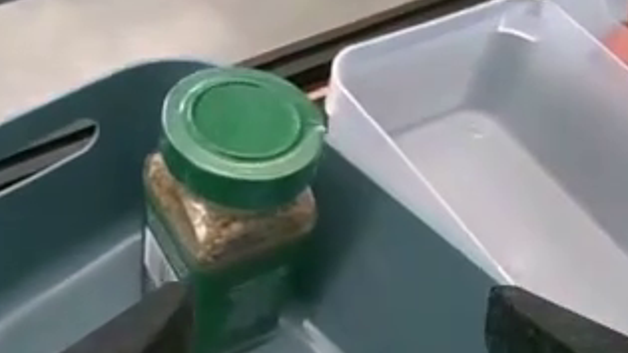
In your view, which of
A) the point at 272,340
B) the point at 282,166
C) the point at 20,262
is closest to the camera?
the point at 282,166

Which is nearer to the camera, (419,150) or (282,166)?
(282,166)

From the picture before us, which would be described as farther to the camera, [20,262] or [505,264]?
[505,264]

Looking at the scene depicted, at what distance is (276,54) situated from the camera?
1.109 feet

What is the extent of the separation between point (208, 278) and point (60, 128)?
0.075m

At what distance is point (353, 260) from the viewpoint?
234 millimetres

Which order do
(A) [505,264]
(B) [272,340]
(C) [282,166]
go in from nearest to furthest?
(C) [282,166] → (B) [272,340] → (A) [505,264]

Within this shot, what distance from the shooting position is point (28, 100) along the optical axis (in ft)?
4.498

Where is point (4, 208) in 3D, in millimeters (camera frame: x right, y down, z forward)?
(-106, 11, 213)

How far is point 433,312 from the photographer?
219 mm

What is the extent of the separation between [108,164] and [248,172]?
94 millimetres

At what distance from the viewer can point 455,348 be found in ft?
0.717

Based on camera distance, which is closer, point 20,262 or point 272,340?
point 20,262

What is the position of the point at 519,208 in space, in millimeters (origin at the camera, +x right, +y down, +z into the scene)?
(99, 16, 323)

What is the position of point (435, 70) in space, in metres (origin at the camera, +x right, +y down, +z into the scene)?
(0.057, -0.050, 0.317)

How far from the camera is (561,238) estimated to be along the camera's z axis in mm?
316

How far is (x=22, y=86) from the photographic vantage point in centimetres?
139.0

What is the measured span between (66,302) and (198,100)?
0.377 feet

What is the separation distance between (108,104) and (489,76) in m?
0.203

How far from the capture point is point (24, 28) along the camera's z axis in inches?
59.10

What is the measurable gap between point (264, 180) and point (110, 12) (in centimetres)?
155.6

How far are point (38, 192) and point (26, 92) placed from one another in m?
1.291

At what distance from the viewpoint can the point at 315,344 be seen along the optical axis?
25.6cm
